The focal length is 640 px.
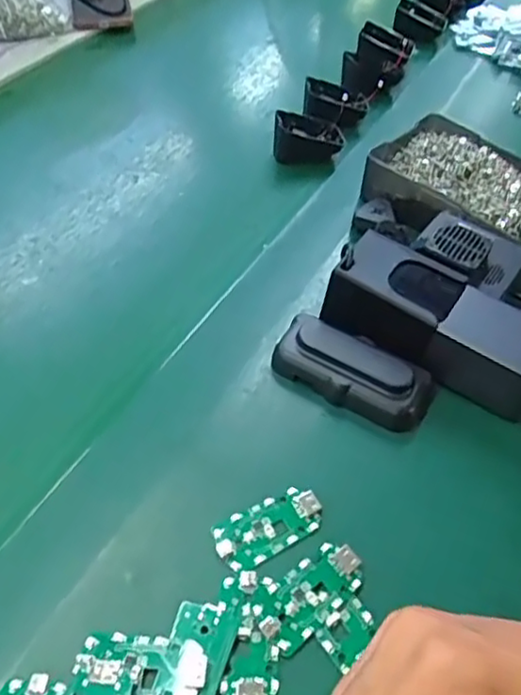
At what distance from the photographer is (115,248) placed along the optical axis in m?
0.552

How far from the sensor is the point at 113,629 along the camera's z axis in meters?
0.337

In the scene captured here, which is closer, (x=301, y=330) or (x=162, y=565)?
(x=162, y=565)

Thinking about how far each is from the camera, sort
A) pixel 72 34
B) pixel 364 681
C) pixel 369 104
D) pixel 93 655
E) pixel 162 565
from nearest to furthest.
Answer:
pixel 364 681 < pixel 93 655 < pixel 162 565 < pixel 369 104 < pixel 72 34

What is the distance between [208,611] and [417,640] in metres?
0.157

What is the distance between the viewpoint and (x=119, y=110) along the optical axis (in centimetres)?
92.8

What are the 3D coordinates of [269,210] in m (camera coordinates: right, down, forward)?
(0.009, -0.128, 0.595)

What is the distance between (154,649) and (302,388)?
0.611ft

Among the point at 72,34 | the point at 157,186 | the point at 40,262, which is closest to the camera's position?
the point at 40,262

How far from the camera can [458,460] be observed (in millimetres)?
414

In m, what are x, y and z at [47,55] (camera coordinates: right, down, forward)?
(-0.276, -0.379, 0.822)

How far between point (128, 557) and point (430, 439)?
0.202 metres

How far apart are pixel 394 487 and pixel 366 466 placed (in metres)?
0.022

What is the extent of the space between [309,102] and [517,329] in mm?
360

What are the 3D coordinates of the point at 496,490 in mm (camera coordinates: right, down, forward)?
(147, 89, 403)

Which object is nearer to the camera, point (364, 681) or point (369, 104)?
point (364, 681)

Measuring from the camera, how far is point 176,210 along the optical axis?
579 millimetres

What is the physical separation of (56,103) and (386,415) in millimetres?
683

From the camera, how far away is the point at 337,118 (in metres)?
0.657

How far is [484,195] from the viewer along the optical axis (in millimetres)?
554

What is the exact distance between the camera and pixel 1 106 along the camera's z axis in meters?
0.824

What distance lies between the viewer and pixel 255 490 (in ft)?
2.020

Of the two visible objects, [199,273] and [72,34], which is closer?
[199,273]
